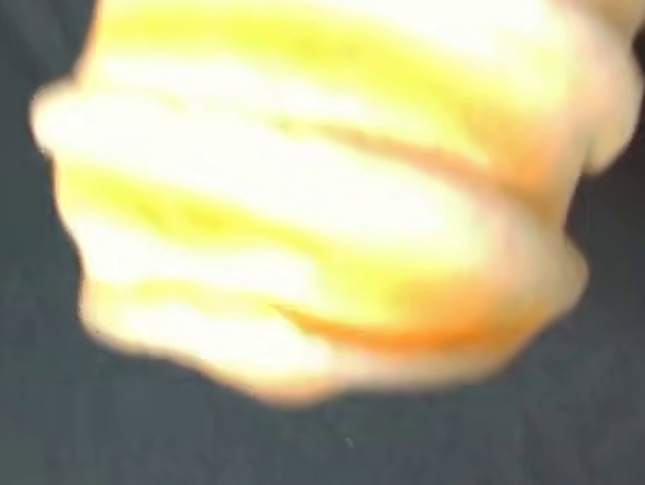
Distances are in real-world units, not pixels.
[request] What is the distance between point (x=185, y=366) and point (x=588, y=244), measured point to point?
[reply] 13.0 cm.
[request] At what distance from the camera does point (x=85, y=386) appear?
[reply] 31.1 cm.
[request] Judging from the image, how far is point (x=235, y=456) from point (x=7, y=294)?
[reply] 9.0 cm.
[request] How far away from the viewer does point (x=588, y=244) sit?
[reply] 31.0 cm.
